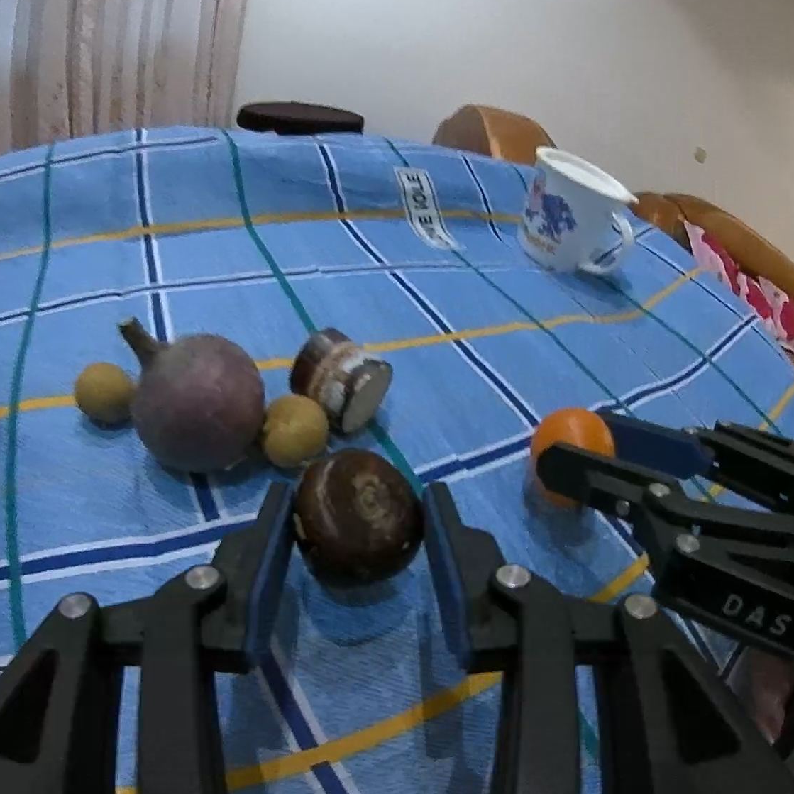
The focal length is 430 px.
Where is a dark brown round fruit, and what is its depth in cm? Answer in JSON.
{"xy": [358, 516], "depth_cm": 10.9}
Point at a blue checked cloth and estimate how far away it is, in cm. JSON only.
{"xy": [442, 339], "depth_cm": 24.1}
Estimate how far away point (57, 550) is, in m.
0.115
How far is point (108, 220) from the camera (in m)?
0.265
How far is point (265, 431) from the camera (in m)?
0.151
